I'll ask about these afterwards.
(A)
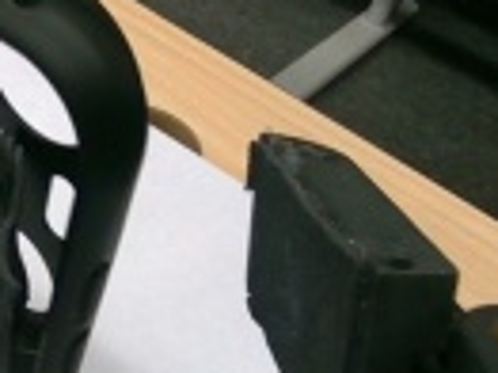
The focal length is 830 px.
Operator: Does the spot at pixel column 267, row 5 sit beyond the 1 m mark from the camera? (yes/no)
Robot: Yes.
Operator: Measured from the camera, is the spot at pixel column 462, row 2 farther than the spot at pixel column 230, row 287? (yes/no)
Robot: Yes.
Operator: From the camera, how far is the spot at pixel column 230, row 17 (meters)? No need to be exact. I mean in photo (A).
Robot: 1.6 m.
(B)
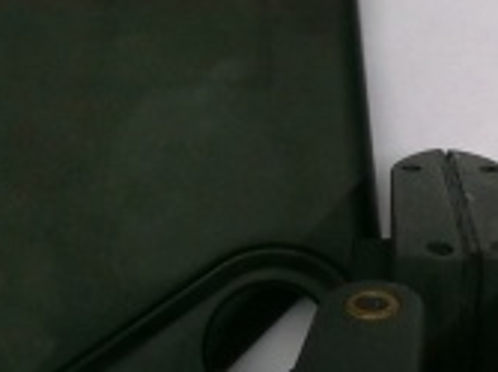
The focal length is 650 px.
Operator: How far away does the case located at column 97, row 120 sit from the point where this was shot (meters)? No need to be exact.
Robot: 0.1 m.
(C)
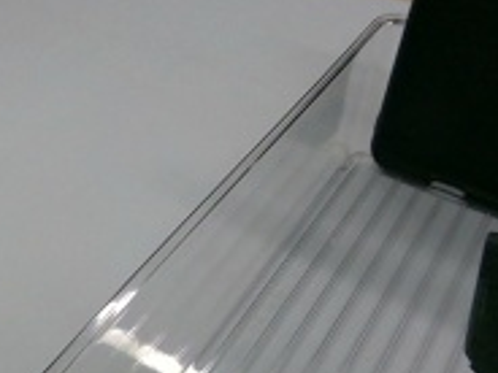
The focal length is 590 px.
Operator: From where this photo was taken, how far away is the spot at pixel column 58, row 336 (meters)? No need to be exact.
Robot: 0.2 m.
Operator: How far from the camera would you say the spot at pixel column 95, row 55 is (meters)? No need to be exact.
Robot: 0.4 m.
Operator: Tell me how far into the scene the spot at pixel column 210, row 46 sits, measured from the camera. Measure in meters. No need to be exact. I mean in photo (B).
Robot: 0.1 m.
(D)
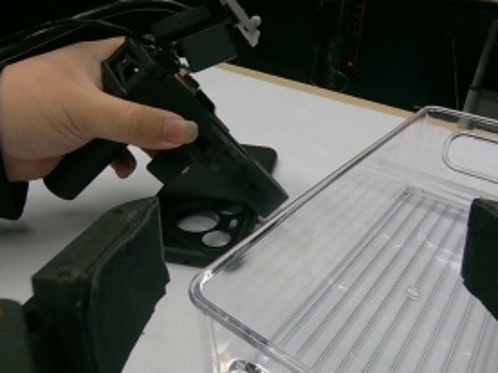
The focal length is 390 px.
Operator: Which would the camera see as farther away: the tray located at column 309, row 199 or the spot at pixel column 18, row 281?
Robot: The spot at pixel column 18, row 281.
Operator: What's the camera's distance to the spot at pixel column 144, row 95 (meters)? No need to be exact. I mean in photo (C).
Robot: 0.3 m.
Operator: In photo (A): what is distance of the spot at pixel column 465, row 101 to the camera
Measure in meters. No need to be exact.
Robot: 1.6 m.
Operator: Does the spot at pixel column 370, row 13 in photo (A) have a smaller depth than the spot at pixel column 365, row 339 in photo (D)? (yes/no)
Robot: No.
